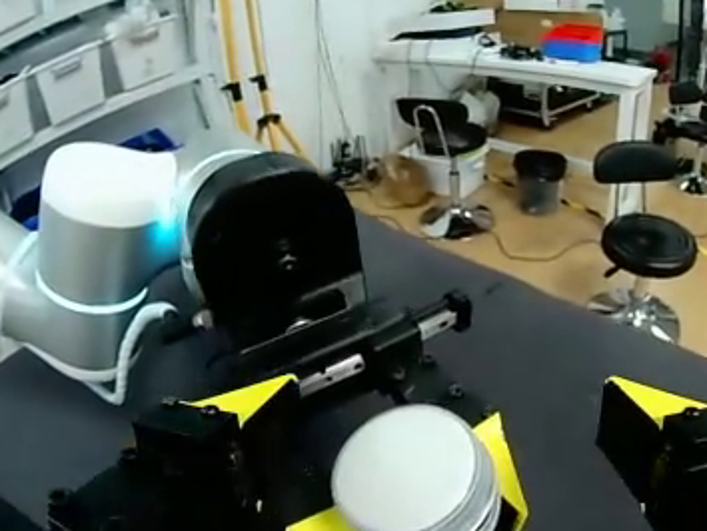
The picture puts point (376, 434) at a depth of 0.1 m.
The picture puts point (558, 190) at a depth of 1.8 m.
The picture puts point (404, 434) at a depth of 0.1 m.
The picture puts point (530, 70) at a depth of 1.6 m.
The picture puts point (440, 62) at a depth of 1.9 m.
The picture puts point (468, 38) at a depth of 1.9 m.
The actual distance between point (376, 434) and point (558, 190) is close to 2.0 m.
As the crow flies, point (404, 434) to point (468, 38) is 2.2 m.
